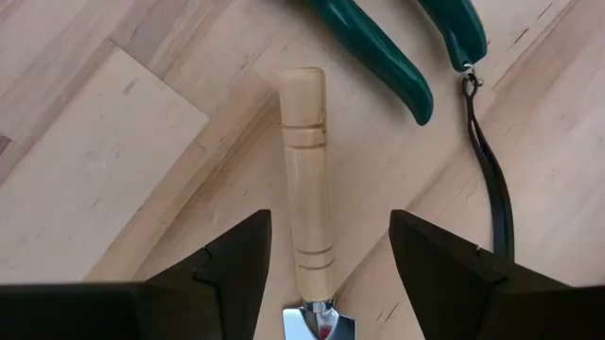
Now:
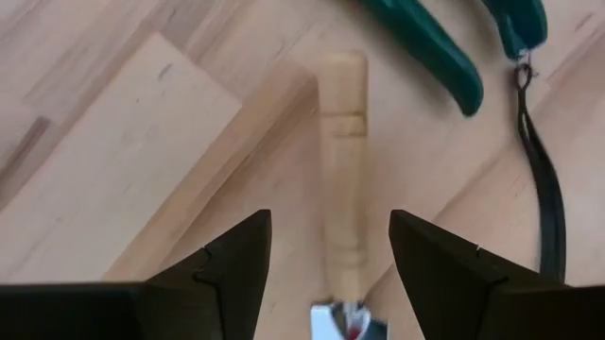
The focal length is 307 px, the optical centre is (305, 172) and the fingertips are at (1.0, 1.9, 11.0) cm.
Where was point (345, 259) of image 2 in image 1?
[312, 261]
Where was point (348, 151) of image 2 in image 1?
[310, 161]
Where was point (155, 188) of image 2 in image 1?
[124, 202]
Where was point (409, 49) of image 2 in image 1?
[366, 64]
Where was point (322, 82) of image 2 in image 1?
[283, 98]
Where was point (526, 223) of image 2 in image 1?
[479, 221]
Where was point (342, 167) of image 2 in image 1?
[306, 176]
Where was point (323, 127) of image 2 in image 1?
[286, 139]
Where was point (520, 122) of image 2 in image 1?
[469, 127]
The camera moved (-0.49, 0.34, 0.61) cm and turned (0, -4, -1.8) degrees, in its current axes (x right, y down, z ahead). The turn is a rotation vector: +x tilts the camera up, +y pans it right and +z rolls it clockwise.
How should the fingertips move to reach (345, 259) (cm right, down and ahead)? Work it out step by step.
Match in image 1: (312, 261)
Lens distortion: small
Corrected for the turn = (312, 261) rotated by (0, 4, 1.8) degrees = (331, 262)
Parallax in x = 331 - 345 = -14 px
Pixels from centre = 331 - 305 = 26 px
Depth = (focal length × move right - pixels from centre × move ahead) / parallax = (307 × (-0.49) - 26 × 0.61) / (-14) = (-150.43 - 15.86) / (-14) = -166.29 / (-14) = 11.9 cm
Right of the camera = (x - centre x) × depth / focal length = (345 - 305) × 11.9 / 307 = 1.6 cm
Down from the camera = (y - centre y) × depth / focal length = (259 - 172) × 11.9 / 307 = 3.4 cm
Offset = (right, down, depth) - fingertips = (1.6, 3.4, 11.9) - (1.0, 1.9, 11.0) = (0.6, 1.5, 0.9) cm
Is that point where the fingertips would close? maybe
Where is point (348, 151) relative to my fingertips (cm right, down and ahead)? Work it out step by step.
Match in image 1: (310, 161)
Lens distortion: small
Corrected for the turn = (310, 161) rotated by (0, 4, 1.8) degrees = (332, 161)
Parallax in x = 332 - 348 = -16 px
Pixels from centre = 332 - 305 = 27 px
Depth = (focal length × move right - pixels from centre × move ahead) / parallax = (307 × (-0.49) - 27 × 0.61) / (-16) = (-150.43 - 16.47) / (-16) = -166.9 / (-16) = 10.4 cm
Right of the camera = (x - centre x) × depth / focal length = (348 - 305) × 10.4 / 307 = 1.5 cm
Down from the camera = (y - centre y) × depth / focal length = (151 - 172) × 10.4 / 307 = -0.7 cm
Offset = (right, down, depth) - fingertips = (1.5, -0.7, 10.4) - (1.0, 1.9, 11.0) = (0.5, -2.6, -0.6) cm
Is that point where the fingertips would close? no
